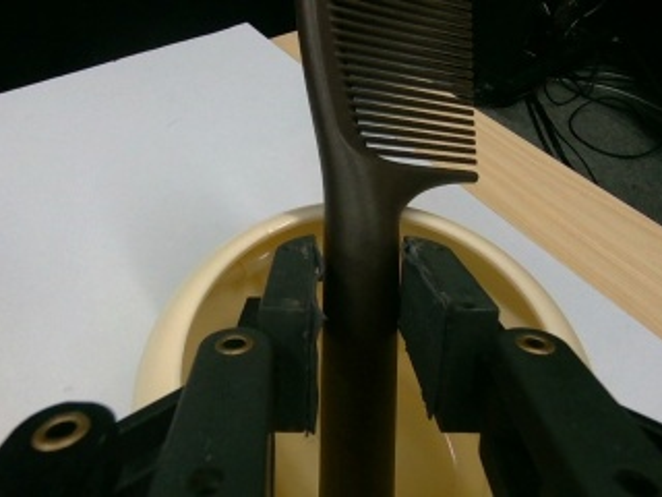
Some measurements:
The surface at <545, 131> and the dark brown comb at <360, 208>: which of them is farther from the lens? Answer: surface at <545, 131>
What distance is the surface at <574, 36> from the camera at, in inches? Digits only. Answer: 59.4
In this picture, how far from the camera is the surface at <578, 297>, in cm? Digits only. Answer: 22.2
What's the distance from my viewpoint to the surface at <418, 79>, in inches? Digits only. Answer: 4.0
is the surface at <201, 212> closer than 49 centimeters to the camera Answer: Yes.
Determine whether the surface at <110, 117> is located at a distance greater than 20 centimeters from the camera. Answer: Yes.
